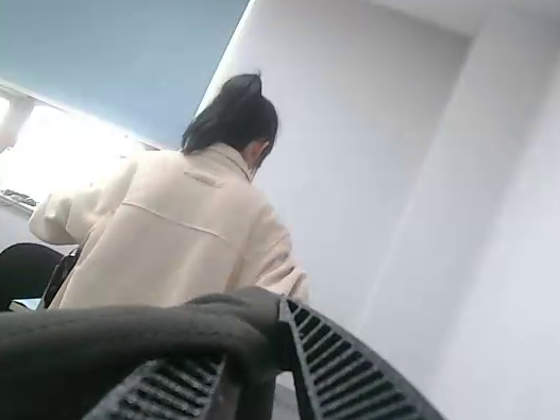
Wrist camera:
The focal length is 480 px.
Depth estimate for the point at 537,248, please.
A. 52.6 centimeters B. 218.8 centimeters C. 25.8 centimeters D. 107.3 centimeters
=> D
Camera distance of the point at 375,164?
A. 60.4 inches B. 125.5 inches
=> A
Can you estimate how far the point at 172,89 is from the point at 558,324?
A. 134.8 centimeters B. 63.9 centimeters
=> A
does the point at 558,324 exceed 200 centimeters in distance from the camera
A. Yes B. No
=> B
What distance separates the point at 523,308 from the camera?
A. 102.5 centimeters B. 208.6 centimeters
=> A
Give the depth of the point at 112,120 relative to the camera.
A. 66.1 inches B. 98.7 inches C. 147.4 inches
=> A
